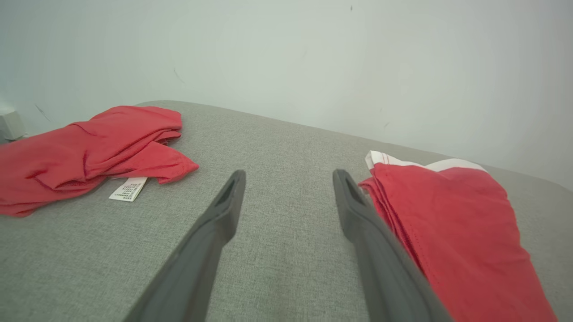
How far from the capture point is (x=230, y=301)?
16.5 centimetres

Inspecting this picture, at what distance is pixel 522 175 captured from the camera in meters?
0.477

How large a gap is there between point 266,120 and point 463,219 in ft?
1.133

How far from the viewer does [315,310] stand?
171 millimetres

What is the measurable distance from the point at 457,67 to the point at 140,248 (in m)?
0.727

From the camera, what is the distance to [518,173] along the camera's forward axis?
0.481 metres

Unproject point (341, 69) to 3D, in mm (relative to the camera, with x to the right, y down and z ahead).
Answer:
(135, -258, 547)

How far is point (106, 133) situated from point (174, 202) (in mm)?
117

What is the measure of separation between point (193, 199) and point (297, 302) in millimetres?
144

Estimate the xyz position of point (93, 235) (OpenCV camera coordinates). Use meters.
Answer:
(-0.171, 0.057, 0.185)

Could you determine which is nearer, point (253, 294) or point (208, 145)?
point (253, 294)

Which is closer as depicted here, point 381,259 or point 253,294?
point 381,259

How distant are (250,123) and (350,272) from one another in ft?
1.000

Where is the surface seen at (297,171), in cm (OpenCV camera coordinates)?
(1.3, -0.1, 29.7)

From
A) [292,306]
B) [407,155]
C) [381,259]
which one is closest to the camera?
[381,259]

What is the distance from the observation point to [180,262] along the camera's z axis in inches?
2.52

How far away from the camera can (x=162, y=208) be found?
218mm

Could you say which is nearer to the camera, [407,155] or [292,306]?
[292,306]

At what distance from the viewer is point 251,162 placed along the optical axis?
0.298 metres

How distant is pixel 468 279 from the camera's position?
5.88 inches

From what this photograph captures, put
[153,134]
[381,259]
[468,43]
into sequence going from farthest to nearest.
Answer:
[468,43], [153,134], [381,259]

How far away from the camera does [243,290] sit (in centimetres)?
17.3

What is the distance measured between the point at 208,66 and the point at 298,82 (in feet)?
0.775
